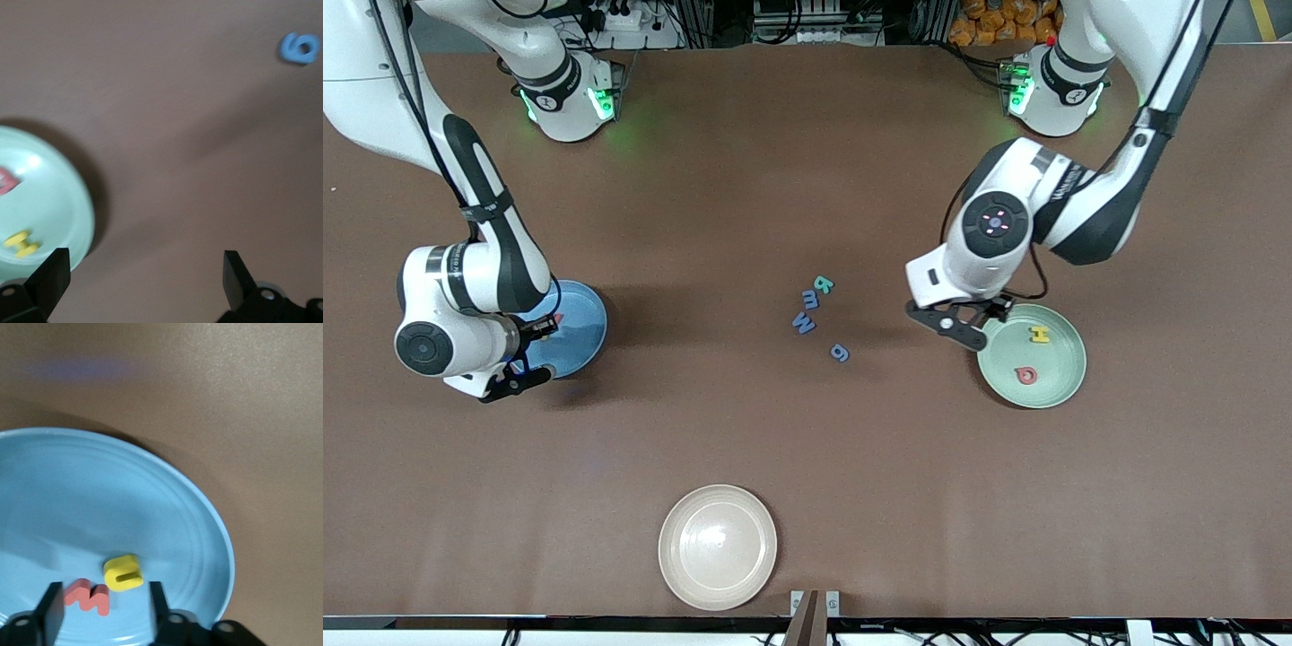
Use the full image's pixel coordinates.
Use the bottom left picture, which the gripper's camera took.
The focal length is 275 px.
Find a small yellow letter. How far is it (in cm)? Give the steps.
Pixel: (123, 573)
Edge pixels: (104, 579), (140, 568)
Apparent size = sqrt((140 - 104)^2 + (579 - 568)^2) = 38 px
Physical size: about 2.3 cm
Distance = focal length * physical size / apparent size = 275 * 2.3 / 38 = 16.6 cm
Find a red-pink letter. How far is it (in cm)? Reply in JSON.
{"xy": [88, 596], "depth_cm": 18.9}
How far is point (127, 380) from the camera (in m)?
0.131
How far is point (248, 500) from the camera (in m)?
0.158
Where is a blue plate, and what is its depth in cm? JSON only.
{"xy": [3, 506], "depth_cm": 16.0}
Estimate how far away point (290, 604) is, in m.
0.197
